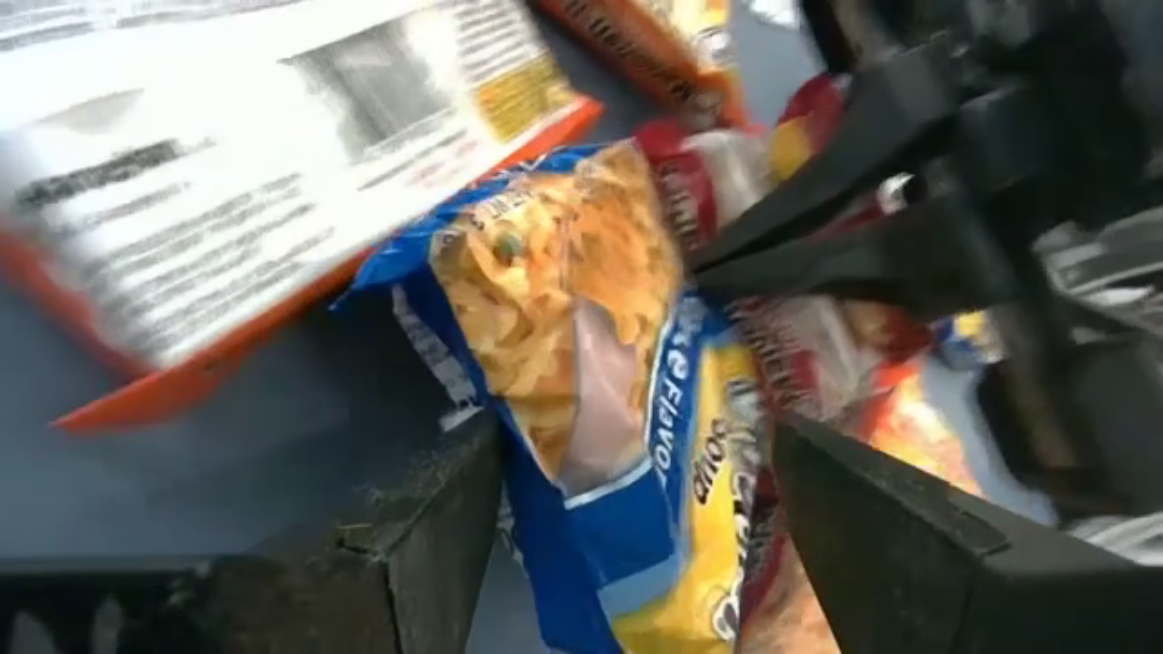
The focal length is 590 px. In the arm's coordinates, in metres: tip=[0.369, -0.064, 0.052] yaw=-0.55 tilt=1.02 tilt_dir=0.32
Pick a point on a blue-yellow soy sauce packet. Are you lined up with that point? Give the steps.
Blue-yellow soy sauce packet: pixel (582, 346)
Where the gripper would land if lowered straight down: (631, 436)
Offset right in the image ≈ -0.012 m
Offset up in the image ≈ 0.015 m
Image right, in the arm's axes = (cos(yaw), sin(yaw)) = (cos(-0.55), sin(-0.55)) = (0.853, -0.523)
Image up, in the arm's axes = (-sin(yaw), cos(yaw)) = (0.523, 0.853)
Move = offset right · image right + offset up · image up = -0.012 · (0.853, -0.523) + 0.015 · (0.523, 0.853) = (-0.002, 0.019) m
Target = tip + move = (0.369, -0.064) + (-0.002, 0.019) = (0.367, -0.045) m
Length of the move = √((-0.002)² + 0.019²) = 0.019 m
Lined up (within 0.02 m)? 0.019 < 0.02, so yes
